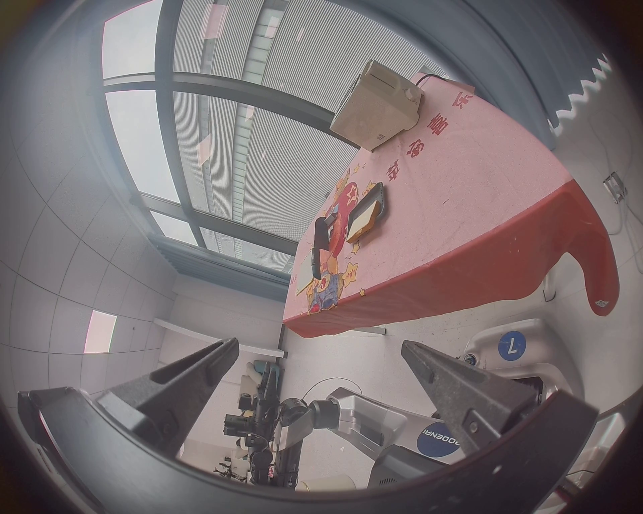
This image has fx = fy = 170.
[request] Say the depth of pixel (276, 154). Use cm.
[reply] about 107.9 centimeters
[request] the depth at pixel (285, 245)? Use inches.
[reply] about 81.0 inches
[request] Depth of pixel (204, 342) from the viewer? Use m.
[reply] about 3.194 meters
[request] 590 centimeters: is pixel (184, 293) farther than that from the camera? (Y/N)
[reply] N
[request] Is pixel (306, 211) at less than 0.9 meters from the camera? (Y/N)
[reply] N
